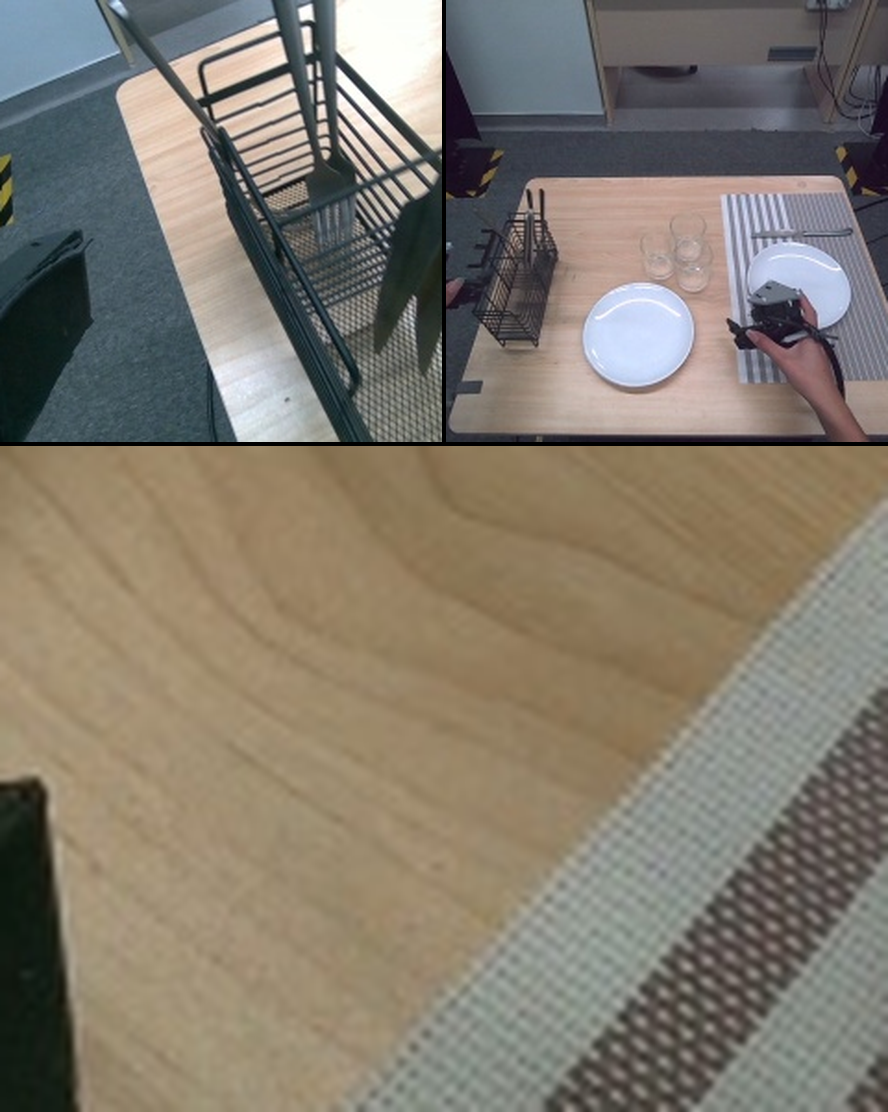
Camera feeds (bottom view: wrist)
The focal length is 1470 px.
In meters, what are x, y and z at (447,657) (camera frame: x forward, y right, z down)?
(0.164, 0.001, -0.014)

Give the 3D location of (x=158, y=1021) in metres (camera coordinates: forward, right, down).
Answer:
(0.142, -0.027, 0.023)

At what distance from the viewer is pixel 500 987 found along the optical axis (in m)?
0.14

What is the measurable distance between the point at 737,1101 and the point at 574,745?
42mm

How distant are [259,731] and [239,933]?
2.3cm

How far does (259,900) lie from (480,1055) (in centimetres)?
2.7

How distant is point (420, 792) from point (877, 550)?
0.214 feet

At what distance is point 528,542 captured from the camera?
0.17 m

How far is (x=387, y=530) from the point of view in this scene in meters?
0.17

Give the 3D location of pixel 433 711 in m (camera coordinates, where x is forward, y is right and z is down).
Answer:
(0.160, -0.001, -0.007)

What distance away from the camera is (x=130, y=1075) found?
0.14 meters

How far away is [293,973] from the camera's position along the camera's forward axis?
145 mm

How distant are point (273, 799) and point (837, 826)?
60 mm

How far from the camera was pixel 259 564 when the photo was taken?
168mm

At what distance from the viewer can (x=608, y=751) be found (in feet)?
0.52

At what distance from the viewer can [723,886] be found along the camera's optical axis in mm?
151

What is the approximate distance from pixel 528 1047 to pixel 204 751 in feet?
0.15

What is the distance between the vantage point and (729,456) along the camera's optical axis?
18.0cm
